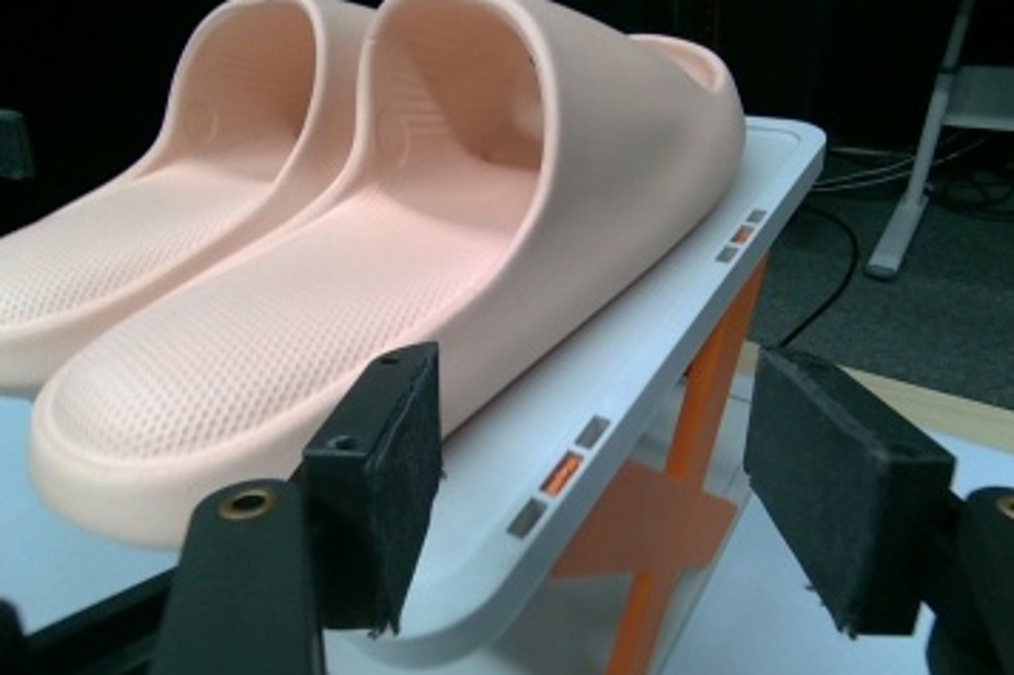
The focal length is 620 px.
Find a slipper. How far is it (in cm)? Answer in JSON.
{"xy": [551, 135], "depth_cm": 15.4}
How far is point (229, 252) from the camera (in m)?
0.193
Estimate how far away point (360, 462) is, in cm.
6.8
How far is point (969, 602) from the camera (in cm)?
6.1
